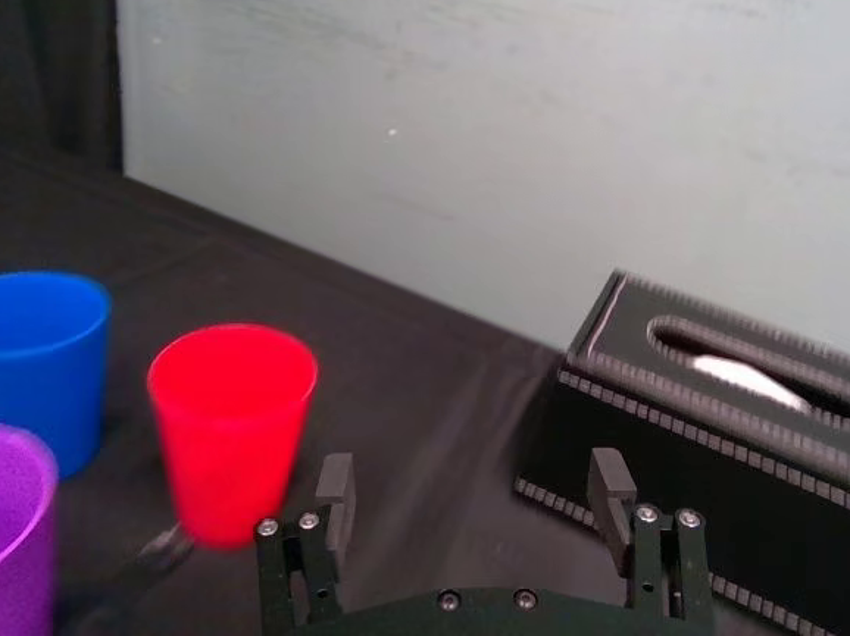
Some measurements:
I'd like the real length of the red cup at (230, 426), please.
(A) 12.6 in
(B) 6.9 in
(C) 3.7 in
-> C
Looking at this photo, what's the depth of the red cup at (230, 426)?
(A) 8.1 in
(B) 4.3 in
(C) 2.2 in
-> A
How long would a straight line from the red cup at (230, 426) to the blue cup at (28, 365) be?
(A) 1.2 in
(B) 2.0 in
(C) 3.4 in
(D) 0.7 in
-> C
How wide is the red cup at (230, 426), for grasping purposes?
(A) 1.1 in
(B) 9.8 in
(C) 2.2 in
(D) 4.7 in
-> C
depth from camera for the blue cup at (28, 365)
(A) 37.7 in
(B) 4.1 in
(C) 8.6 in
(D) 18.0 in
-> C
